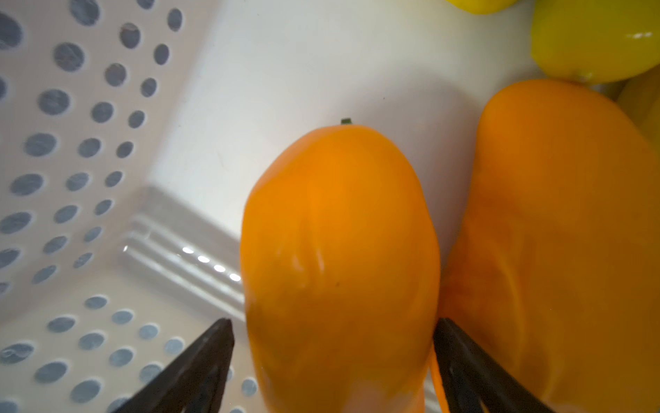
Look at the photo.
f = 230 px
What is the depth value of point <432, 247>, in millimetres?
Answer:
It's roughly 83 mm from the lens.
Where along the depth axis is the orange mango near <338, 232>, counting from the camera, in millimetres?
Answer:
Somewhere near 71 mm.
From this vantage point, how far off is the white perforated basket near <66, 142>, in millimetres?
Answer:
That's 84 mm.
